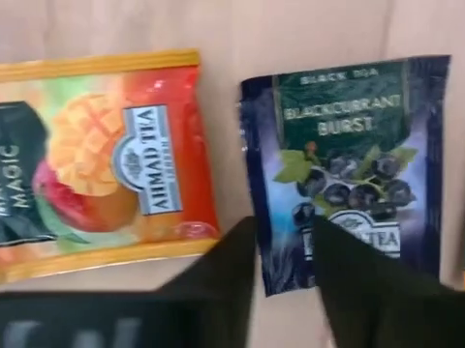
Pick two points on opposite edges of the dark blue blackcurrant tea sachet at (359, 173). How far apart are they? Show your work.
Physical size: about 6.2 cm
Edge pixels: (250, 186), (440, 164)
Size in pixels = sqrt((440 - 250)^2 + (186 - 164)^2) = 191 px
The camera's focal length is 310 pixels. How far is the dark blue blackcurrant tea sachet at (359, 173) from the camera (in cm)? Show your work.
Distance = focal length * physical size / size in pixels = 310 * 6.2 / 191 = 10.1 cm
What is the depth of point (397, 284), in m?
0.061
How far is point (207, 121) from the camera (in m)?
0.093
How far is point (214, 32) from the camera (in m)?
0.089
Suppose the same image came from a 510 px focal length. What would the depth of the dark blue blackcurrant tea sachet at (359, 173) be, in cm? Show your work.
Distance = focal length * physical size / size in pixels = 510 * 6.2 / 191 = 16.6 cm
